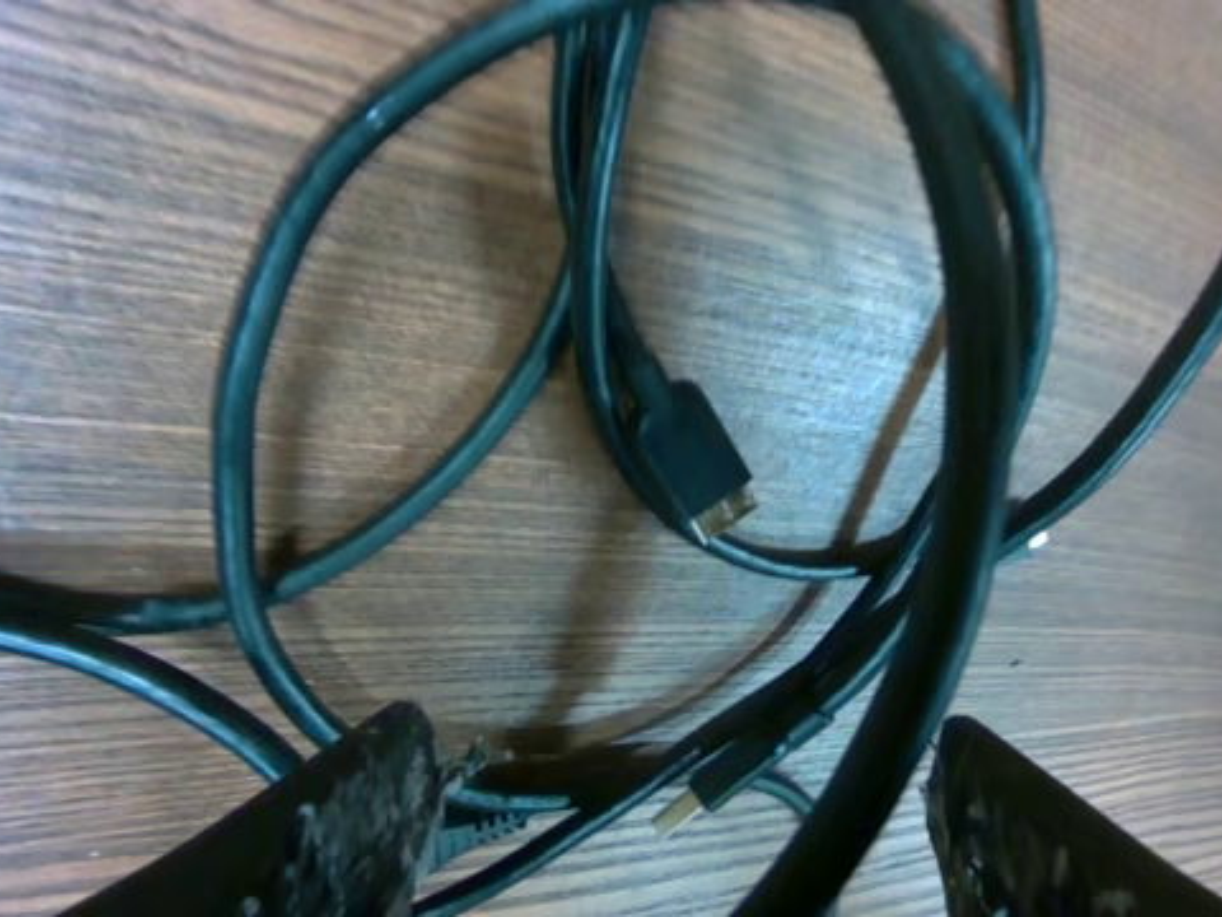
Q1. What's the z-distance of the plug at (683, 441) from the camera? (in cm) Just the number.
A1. 15.0

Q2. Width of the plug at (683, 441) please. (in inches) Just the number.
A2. 0.6

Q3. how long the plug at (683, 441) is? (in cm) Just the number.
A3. 2.8

